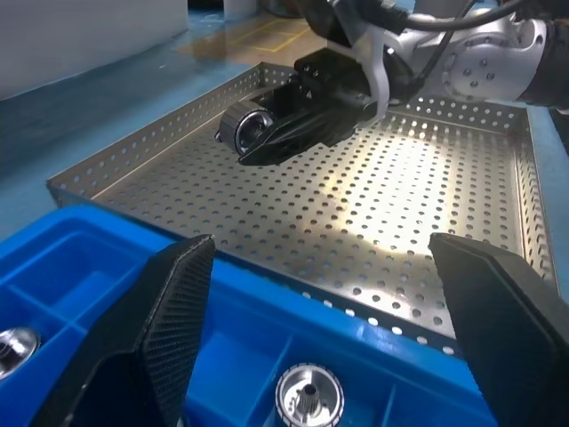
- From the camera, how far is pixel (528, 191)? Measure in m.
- 0.33 metres
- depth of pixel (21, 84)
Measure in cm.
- 52 centimetres
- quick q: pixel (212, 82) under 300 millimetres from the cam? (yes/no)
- no
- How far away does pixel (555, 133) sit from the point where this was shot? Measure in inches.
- 18 inches
